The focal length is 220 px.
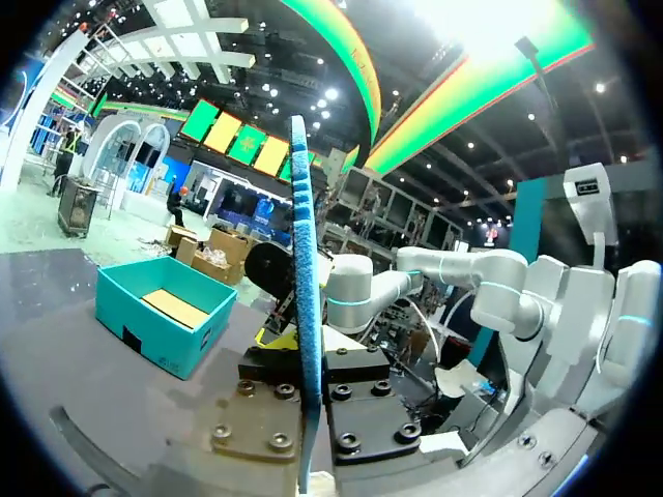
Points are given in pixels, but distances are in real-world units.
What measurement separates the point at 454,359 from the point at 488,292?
3472 mm

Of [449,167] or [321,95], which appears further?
[449,167]

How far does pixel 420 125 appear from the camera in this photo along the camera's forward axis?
3.976 metres

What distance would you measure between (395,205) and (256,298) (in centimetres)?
261.8

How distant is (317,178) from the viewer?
7.173 meters

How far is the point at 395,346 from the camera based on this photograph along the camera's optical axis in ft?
9.356

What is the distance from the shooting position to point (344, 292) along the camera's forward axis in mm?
448

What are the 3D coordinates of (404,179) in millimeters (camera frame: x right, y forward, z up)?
(2747, 6887, 2325)

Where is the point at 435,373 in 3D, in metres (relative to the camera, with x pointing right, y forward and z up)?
(1.141, 1.761, -1.284)

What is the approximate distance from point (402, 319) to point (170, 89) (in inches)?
377.29

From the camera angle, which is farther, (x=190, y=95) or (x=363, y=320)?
(x=190, y=95)

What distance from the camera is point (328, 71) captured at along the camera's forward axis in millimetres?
3914

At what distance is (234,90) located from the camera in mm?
5202

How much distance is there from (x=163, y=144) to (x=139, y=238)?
352.2 cm

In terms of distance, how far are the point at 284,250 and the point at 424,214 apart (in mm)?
2583

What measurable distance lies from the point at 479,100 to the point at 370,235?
3.083 metres

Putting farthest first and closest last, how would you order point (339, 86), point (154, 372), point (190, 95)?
point (190, 95) → point (339, 86) → point (154, 372)

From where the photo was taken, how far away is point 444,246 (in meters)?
2.557

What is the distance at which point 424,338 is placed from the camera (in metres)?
2.963

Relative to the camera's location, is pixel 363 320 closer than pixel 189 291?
Yes

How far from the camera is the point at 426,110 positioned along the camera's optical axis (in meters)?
3.509

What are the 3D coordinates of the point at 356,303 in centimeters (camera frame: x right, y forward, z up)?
(7.1, 45.9, -12.1)

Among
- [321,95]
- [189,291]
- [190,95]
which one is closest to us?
[189,291]
